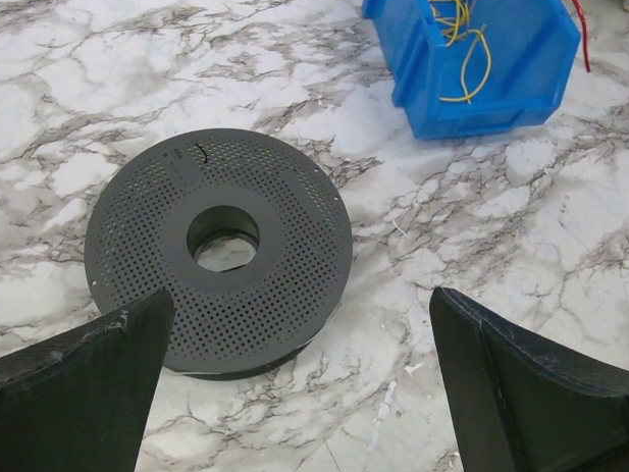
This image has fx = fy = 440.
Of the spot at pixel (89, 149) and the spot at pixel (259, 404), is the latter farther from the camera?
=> no
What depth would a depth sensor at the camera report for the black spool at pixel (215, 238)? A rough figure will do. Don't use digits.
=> three hundred ninety-seven millimetres
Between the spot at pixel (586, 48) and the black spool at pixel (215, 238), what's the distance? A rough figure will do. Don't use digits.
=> five hundred thirty-two millimetres
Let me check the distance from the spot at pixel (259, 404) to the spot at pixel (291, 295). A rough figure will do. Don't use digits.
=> one hundred two millimetres
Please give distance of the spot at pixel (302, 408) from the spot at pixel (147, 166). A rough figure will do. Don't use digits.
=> two hundred thirty-one millimetres
